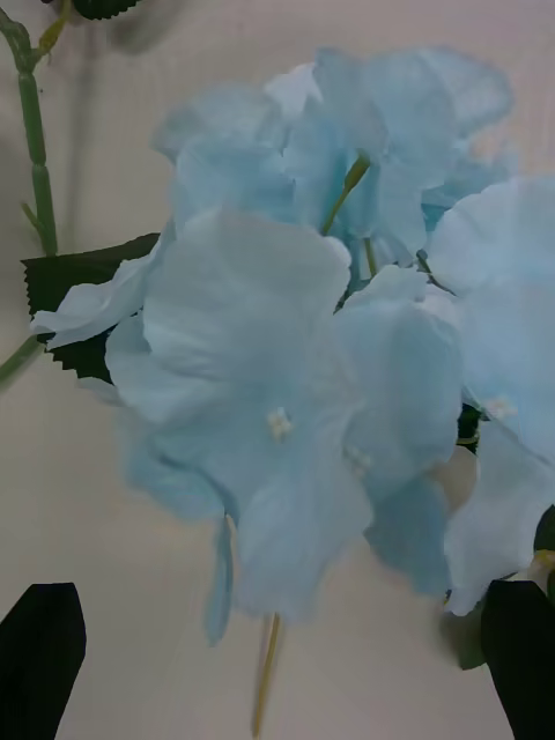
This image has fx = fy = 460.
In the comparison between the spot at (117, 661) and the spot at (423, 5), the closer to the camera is the spot at (423, 5).
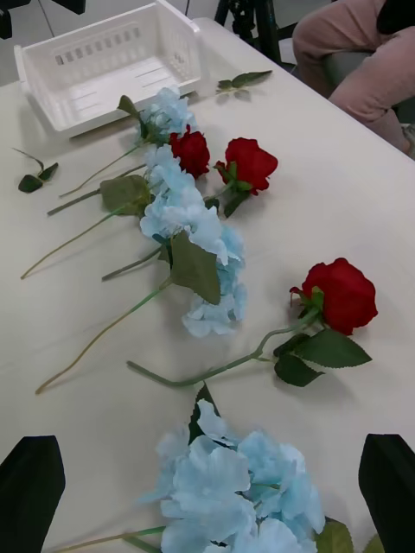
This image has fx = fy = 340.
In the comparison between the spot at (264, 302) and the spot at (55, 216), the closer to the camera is the spot at (264, 302).
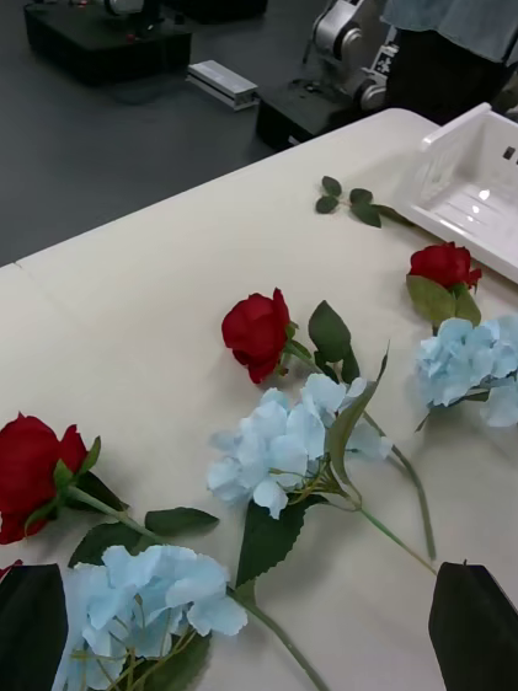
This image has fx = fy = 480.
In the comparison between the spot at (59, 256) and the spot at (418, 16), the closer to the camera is the spot at (59, 256).
